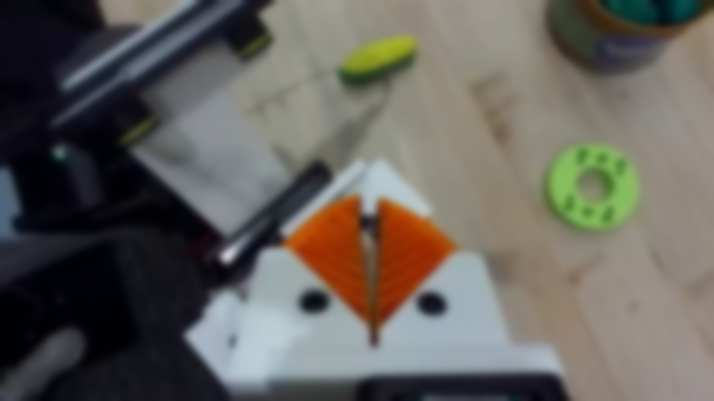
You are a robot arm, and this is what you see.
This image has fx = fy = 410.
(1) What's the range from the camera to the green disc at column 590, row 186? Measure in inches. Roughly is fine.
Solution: 17in
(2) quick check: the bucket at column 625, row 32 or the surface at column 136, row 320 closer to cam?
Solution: the bucket at column 625, row 32
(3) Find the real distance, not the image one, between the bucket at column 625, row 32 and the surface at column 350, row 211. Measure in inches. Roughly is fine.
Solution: 14in
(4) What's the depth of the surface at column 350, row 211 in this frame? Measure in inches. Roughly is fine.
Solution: 6in
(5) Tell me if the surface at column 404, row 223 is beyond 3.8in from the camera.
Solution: yes
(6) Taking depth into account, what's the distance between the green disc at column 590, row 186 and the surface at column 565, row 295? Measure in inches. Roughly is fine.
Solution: 5in
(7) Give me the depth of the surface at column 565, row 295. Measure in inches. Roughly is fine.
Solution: 17in
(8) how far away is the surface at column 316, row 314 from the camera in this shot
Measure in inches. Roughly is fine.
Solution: 4in
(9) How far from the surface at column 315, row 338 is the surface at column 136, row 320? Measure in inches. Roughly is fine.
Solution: 58in
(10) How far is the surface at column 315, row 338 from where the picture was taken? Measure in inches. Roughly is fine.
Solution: 4in
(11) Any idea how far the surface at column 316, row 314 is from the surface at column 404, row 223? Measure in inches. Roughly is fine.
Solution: 2in
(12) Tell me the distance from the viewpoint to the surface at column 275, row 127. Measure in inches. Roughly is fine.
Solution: 18in
